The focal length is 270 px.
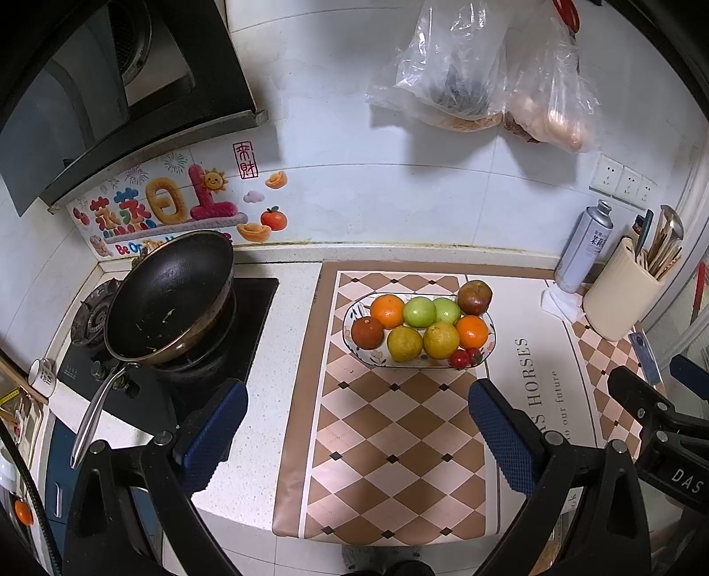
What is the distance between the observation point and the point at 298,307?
1.748ft

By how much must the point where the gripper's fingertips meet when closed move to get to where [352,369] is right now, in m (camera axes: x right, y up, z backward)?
(-0.007, -0.079, -0.310)

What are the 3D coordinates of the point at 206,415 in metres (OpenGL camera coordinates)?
(-0.053, -0.040, -0.079)

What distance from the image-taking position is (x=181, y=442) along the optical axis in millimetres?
65

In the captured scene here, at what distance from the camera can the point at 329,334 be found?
1.598ft

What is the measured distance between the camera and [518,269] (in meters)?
0.574

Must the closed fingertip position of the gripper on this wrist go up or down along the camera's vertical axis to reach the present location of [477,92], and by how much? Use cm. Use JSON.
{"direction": "up", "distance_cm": 29.5}

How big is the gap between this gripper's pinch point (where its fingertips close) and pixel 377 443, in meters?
0.288

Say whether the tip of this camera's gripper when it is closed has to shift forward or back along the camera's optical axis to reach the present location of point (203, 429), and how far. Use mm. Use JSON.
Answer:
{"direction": "back", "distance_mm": 58}

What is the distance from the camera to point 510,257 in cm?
56.1

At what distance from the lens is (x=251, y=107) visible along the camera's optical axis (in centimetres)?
29.4

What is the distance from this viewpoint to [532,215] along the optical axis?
1.568ft

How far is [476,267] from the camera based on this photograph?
0.583 metres

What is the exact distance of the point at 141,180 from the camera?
446 mm

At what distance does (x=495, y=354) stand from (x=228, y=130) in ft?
1.895

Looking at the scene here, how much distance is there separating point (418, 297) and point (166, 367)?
0.445 meters

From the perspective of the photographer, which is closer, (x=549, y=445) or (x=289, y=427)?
(x=549, y=445)

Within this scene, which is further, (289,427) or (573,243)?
(573,243)

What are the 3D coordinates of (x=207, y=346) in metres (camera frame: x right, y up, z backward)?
(-0.250, -0.076, -0.404)

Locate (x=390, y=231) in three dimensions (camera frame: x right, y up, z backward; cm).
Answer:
(7.2, 14.7, -55.9)

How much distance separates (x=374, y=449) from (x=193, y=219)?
61.5 cm

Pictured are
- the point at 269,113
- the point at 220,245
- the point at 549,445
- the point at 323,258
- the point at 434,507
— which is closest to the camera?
the point at 549,445

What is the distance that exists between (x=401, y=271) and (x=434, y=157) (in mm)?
254

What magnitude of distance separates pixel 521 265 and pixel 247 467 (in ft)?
2.321

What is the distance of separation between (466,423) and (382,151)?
470 millimetres

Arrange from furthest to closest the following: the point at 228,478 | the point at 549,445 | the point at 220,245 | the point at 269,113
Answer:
the point at 220,245
the point at 269,113
the point at 228,478
the point at 549,445

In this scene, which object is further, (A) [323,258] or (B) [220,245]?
(A) [323,258]
